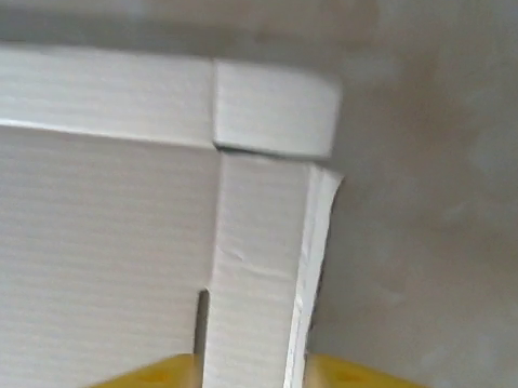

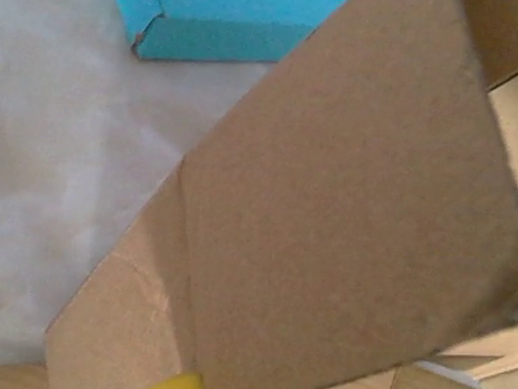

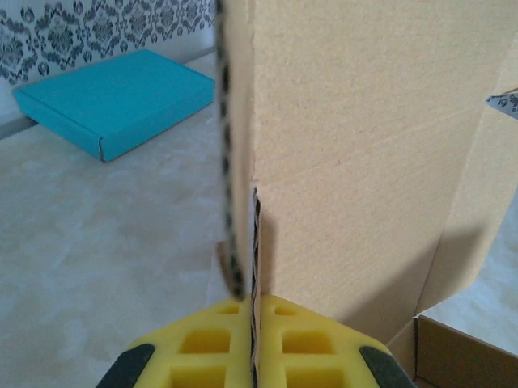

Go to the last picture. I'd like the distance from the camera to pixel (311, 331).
0.07 m

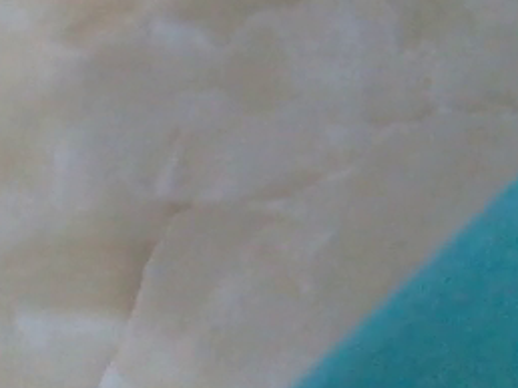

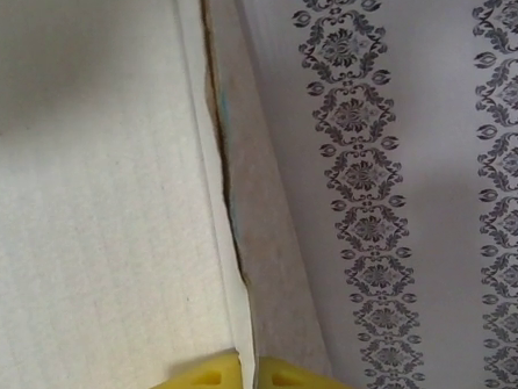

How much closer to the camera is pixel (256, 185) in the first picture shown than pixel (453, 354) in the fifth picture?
0.38 m

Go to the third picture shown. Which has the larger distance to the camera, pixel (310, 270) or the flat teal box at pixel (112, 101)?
the flat teal box at pixel (112, 101)

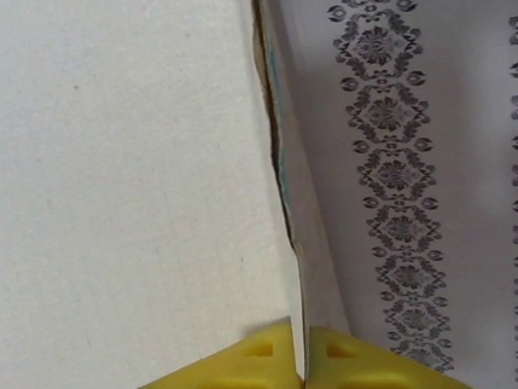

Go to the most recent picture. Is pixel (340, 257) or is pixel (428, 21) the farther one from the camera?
pixel (340, 257)

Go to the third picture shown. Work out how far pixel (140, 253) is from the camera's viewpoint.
0.27 m

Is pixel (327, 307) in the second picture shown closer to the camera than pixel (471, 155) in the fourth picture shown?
yes

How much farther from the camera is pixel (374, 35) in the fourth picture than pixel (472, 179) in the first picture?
0.08 m

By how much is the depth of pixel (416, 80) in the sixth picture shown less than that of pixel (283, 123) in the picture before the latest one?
0.06 m

